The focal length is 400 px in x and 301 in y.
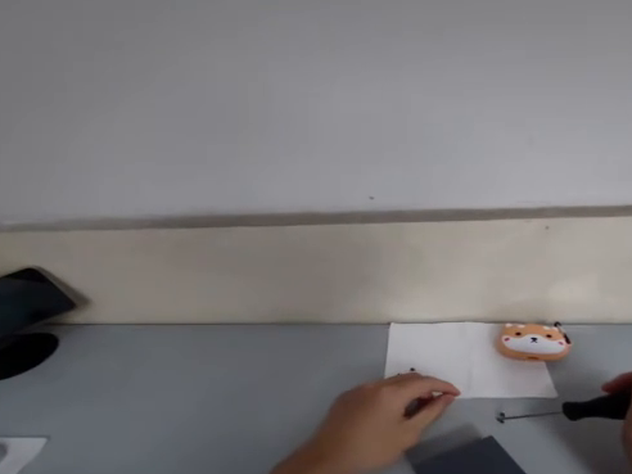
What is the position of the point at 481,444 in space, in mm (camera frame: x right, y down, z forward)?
(134, 226, 282)

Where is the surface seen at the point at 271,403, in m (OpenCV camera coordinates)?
(-0.046, 0.225, 0.395)

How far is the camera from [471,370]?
0.36 metres

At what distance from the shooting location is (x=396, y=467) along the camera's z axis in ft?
0.94

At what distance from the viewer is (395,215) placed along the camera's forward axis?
380 millimetres

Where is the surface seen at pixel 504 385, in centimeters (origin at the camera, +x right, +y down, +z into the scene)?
(18.0, 18.8, 33.9)

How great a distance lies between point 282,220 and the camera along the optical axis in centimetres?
41.3

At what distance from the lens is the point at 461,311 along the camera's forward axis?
1.348 ft

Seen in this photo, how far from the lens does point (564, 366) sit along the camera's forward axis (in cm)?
34.8

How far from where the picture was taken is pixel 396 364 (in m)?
0.40

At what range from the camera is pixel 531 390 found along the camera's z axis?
12.94 inches

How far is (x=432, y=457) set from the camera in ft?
0.94
